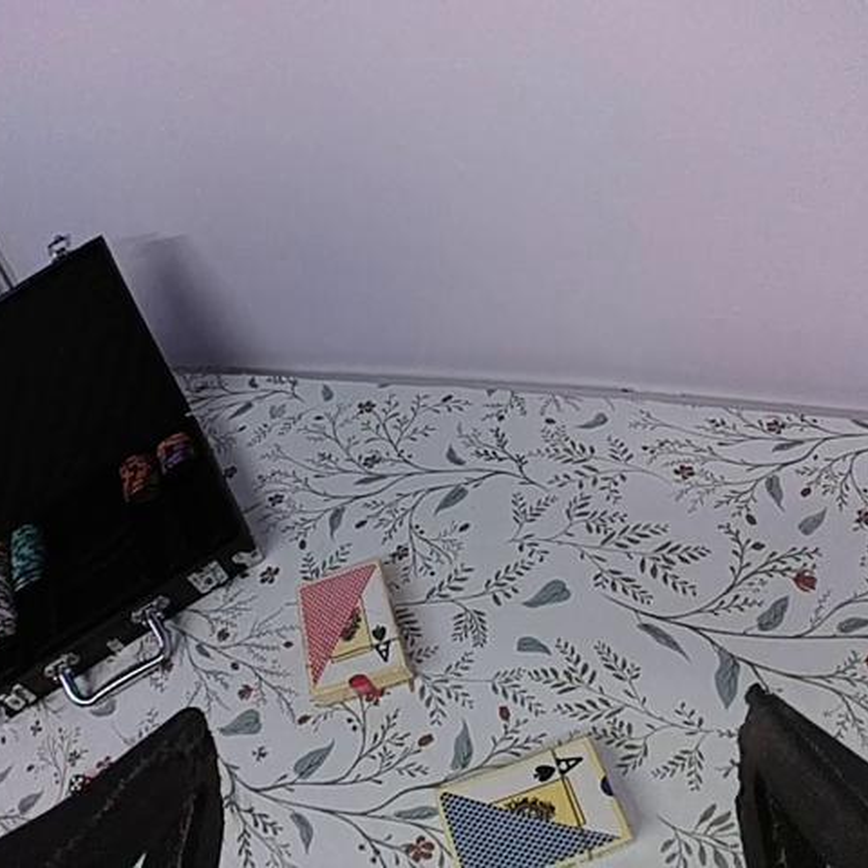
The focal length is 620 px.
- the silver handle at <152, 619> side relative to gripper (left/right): Left.
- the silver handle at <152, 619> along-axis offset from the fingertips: 25.5 centimetres.
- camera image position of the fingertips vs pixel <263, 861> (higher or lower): Higher.
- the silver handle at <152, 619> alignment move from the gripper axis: Left: 24.6 centimetres, down: 22.2 centimetres.
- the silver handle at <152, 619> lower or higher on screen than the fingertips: Higher.
